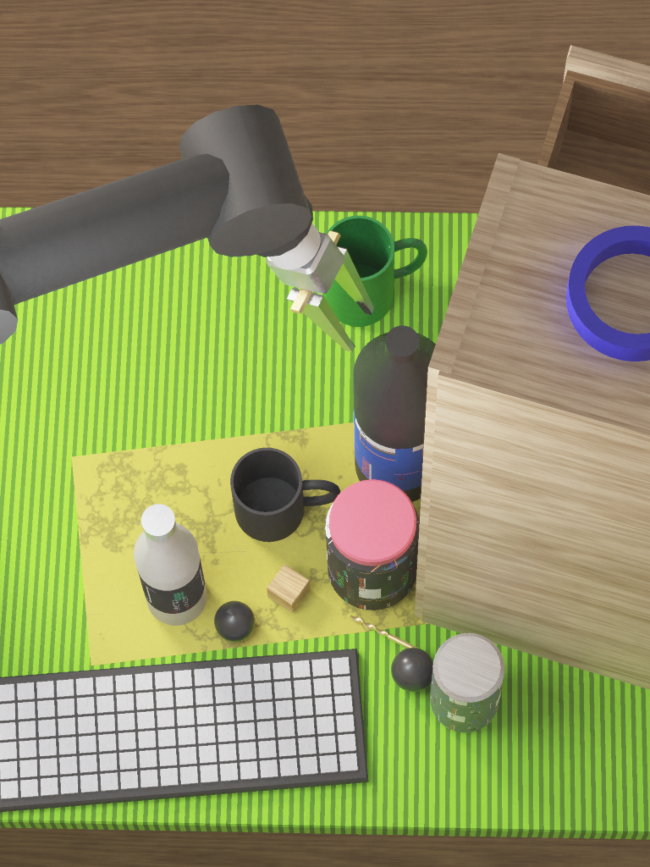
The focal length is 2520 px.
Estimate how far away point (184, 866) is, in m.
3.245
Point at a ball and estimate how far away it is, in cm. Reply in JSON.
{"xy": [412, 669], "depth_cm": 239.8}
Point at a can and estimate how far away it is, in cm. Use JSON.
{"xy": [466, 682], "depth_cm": 231.0}
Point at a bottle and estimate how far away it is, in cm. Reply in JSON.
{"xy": [169, 568], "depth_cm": 231.6}
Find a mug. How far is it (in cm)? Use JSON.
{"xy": [273, 494], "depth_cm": 250.4}
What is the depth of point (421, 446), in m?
2.362
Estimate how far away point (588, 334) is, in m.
1.856
